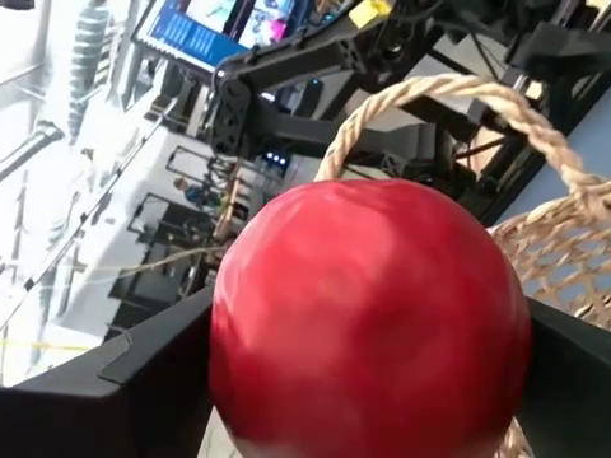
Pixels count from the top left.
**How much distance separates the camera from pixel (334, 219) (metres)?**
0.076 m

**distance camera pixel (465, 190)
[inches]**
21.8 in

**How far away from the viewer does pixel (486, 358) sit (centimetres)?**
6.9 cm

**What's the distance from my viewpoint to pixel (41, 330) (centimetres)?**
433.0 cm

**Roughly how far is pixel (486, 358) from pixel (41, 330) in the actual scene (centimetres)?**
518.5 cm

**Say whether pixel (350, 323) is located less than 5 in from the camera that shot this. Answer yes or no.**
yes

